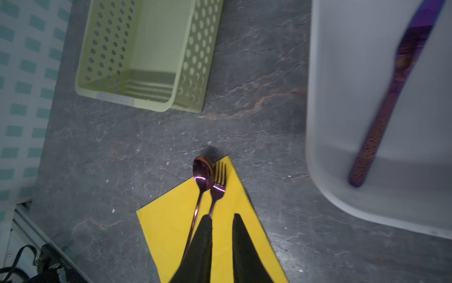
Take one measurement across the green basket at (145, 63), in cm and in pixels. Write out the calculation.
Physical span ≈ 21.8 cm
Edges: (84, 35), (211, 59)
Apparent span = √((211 − 84)² + (59 − 35)²) = 129 px
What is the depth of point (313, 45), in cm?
14.6
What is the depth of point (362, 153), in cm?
17.6
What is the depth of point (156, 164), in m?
0.293
